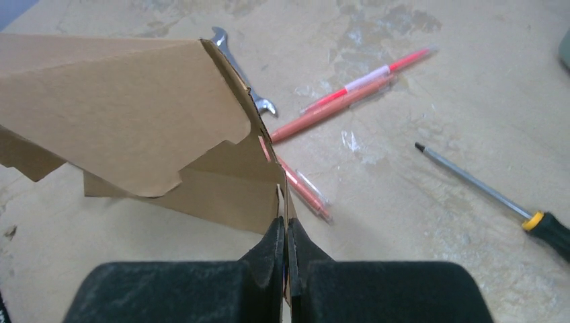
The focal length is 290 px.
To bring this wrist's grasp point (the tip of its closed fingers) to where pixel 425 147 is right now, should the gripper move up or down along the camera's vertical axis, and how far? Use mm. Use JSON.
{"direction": "up", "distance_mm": 42}

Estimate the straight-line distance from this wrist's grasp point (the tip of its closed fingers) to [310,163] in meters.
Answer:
0.137

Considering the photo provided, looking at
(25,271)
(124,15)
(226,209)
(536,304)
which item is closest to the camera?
(536,304)

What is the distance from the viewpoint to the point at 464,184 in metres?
0.242

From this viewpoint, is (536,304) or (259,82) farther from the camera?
(259,82)

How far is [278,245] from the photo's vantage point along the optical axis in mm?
102

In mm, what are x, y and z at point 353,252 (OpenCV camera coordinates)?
(52, 72, 241)

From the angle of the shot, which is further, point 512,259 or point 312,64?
point 312,64

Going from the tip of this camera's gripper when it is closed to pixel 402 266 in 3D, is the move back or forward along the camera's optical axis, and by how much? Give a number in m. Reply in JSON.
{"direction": "back", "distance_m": 0.113}

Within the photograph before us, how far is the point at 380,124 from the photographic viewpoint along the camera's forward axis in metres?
0.280

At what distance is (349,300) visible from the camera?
3.2 cm

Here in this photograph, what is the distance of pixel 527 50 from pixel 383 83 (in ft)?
0.452

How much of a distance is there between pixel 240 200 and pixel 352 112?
13.9cm

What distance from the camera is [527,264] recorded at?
0.211 meters

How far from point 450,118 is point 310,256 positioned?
23.5cm

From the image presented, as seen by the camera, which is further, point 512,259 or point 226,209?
point 226,209

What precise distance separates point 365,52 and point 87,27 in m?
0.434

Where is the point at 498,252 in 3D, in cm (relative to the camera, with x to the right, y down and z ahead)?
(15.7, 6.5, 21.8)

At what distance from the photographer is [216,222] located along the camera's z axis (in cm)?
27.9

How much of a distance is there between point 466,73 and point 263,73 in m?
0.211

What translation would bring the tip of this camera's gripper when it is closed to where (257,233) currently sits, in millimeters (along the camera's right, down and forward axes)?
(-28, 36, 118)

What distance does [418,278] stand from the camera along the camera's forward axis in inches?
1.32

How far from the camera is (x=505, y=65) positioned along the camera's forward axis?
0.275 meters

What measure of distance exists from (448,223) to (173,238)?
0.247 meters

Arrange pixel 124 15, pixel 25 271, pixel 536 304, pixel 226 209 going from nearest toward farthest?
pixel 536 304 → pixel 226 209 → pixel 25 271 → pixel 124 15

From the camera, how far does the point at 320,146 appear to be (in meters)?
0.285

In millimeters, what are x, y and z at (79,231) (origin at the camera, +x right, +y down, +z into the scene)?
(-226, 70, 310)
